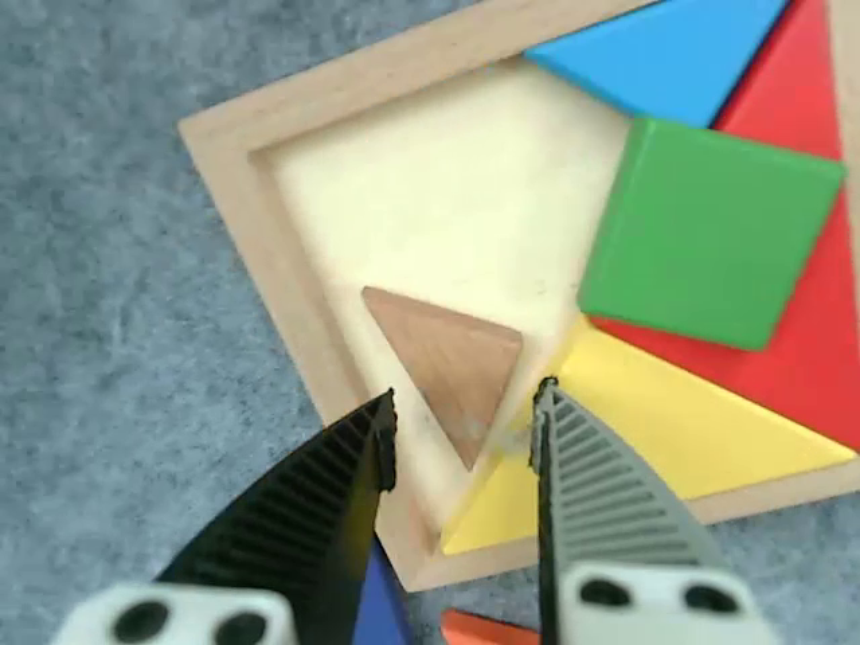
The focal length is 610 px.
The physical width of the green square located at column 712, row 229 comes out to 3.6 cm.
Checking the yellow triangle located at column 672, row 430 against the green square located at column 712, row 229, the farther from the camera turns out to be the yellow triangle.
